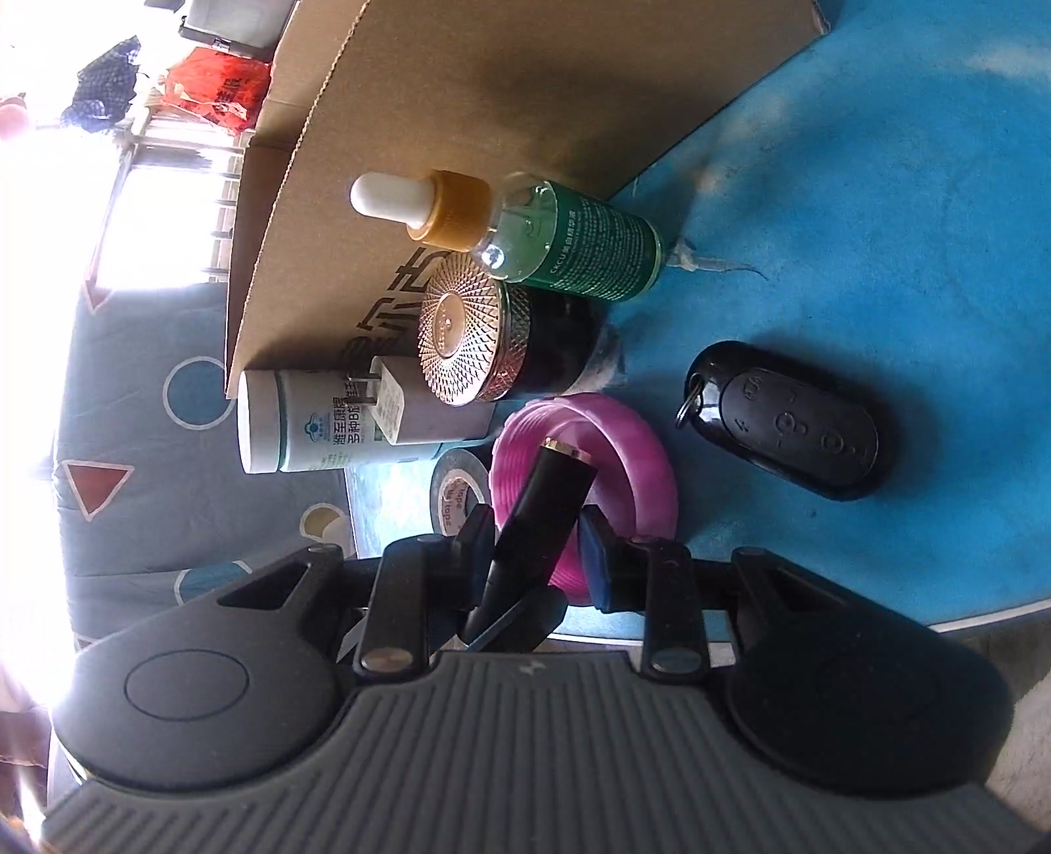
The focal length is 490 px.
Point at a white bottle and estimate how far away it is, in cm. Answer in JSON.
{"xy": [297, 419], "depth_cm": 21.9}
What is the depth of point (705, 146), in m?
0.146
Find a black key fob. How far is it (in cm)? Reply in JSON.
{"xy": [779, 413], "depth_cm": 11.8}
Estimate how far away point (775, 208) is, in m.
0.129
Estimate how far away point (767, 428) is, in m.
0.120
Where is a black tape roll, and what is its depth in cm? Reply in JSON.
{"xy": [458, 481], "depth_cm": 24.3}
